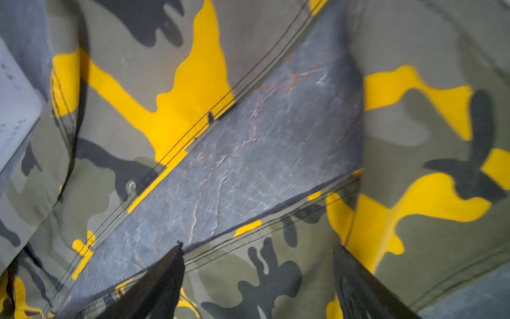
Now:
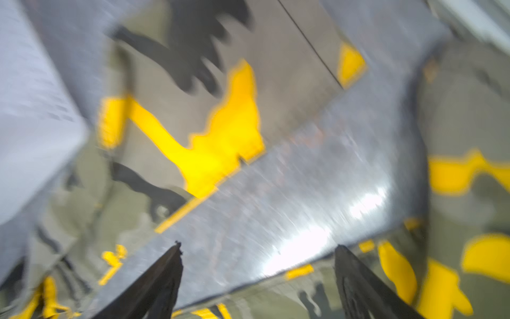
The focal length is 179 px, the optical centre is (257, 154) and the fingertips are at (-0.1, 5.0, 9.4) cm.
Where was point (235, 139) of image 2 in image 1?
[203, 95]
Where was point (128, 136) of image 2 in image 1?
[86, 103]
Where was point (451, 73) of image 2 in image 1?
out of view
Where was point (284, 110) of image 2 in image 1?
[254, 54]
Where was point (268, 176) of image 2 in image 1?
[242, 133]
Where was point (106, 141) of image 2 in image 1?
[60, 107]
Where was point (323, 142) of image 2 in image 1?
[297, 86]
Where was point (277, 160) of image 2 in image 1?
[249, 113]
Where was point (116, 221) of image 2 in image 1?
[83, 205]
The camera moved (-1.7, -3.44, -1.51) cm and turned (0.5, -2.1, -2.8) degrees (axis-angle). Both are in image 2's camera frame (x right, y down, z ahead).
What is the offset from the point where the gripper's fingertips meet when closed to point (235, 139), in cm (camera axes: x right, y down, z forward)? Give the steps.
Match in image 1: (203, 95)
Lens distortion: small
With the camera's turn undone = (203, 95) rotated by (-0.5, 2.1, 2.8) degrees = (213, 95)
Shift in y = 95 - 139 = -44 px
Pixels from centre = 95 - 154 = -59 px
Depth = (focal length * move down - pixels from centre * move ahead) / shift = (179 * (-3.44) - (-59) * (-1.51)) / (-44) = (-615.76 - 89.09) / (-44) = -704.85 / (-44) = 16.0 cm
Right of the camera: about -1.9 cm
Down from the camera: about -1.2 cm
Offset = (right, down, depth) - fingertips = (-1.9, -1.2, 16.0) - (-0.1, 5.0, 9.4) = (-1.8, -6.2, 6.6) cm
Between the fingers? no
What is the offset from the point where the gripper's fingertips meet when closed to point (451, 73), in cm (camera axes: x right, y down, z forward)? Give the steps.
Match in image 1: out of view, so can't triangulate
Depth by eye: about 10.4 cm
Right of the camera: about 11.3 cm
Down from the camera: about -4.4 cm
Offset = (right, down, depth) - fingertips = (11.3, -4.4, 10.4) - (-0.1, 5.0, 9.4) = (11.4, -9.4, 1.0) cm
Between the fingers? no
